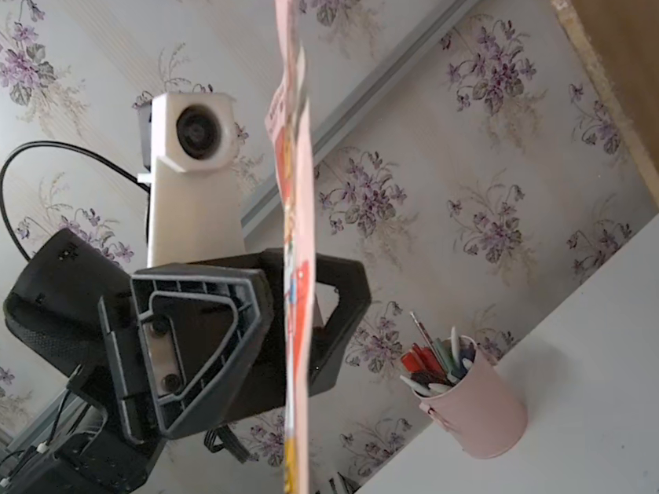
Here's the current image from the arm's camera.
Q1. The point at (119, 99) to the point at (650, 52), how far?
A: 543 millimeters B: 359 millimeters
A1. A: 543 millimeters

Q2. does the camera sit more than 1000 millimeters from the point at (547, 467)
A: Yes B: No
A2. B: No

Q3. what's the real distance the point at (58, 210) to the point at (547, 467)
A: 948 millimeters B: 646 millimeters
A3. B: 646 millimeters

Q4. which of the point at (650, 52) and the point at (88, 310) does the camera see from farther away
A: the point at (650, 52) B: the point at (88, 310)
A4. A: the point at (650, 52)

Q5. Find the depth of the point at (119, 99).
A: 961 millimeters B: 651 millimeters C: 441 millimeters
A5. B: 651 millimeters

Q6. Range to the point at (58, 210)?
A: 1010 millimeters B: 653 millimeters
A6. B: 653 millimeters

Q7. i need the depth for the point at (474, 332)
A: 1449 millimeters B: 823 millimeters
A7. B: 823 millimeters

